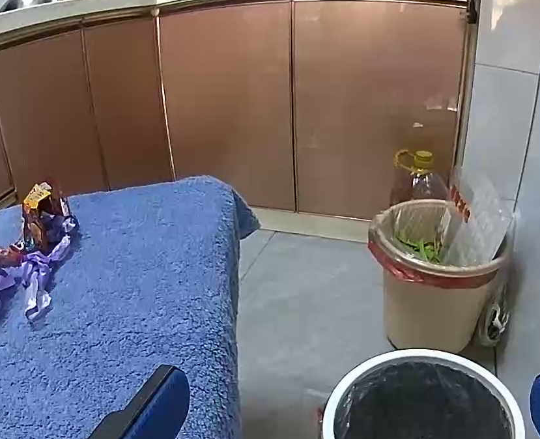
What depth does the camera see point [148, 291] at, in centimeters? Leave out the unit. 34.7
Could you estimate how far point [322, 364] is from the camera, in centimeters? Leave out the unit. 82.4
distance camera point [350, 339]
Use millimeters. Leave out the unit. 875
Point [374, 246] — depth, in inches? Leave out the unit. 29.1
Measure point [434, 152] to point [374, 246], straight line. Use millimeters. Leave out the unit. 403
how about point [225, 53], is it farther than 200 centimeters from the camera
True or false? False
